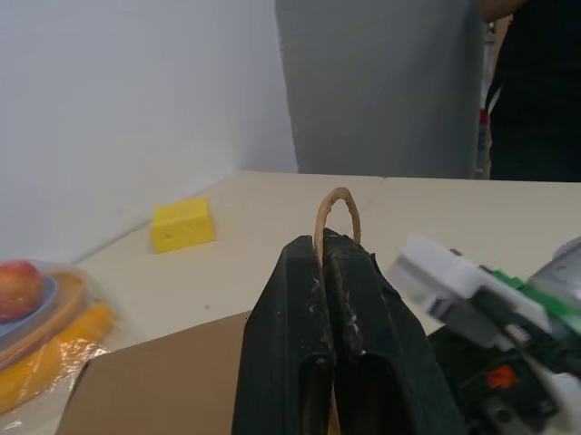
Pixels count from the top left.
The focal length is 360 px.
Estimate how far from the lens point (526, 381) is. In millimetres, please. Point (526, 381) sits about 146mm away.
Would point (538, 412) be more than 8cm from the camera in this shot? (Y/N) Y.
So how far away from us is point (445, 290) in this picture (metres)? Estimated at 0.146m.
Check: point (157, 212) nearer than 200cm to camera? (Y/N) Y.
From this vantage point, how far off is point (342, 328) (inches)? Somewhere near 2.4in.
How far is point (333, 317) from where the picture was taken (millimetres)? 66mm or so.
